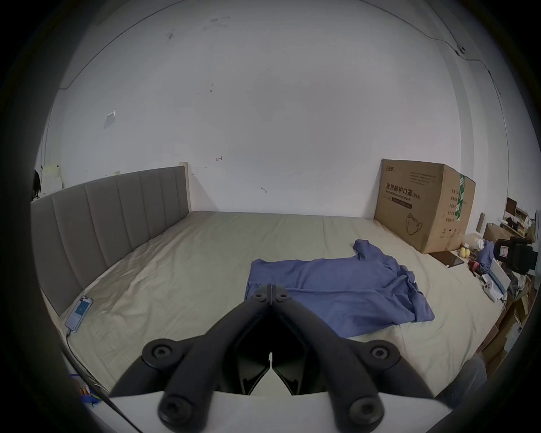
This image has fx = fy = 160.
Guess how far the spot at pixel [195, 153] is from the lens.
I'd estimate 105.1 cm.
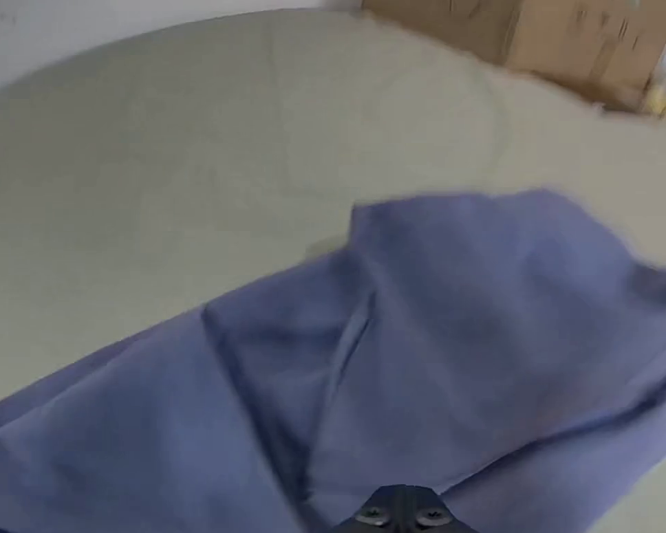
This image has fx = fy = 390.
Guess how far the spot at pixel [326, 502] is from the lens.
I'd estimate 13.0 cm.
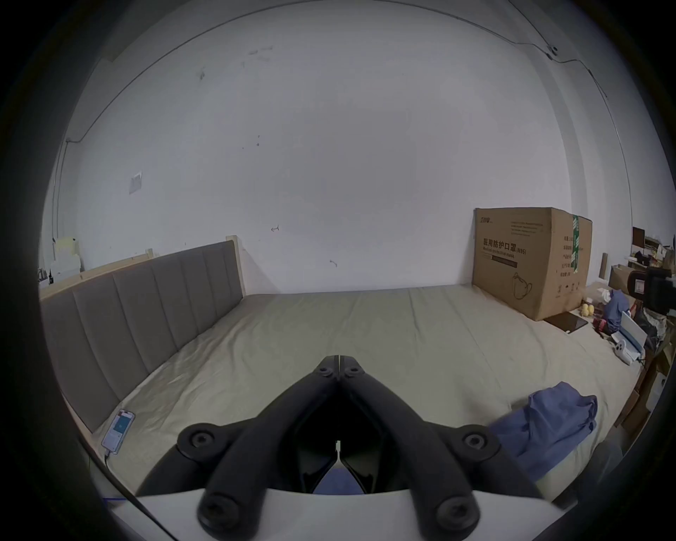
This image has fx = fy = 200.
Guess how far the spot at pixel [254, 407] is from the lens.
I'd estimate 37.1 cm.
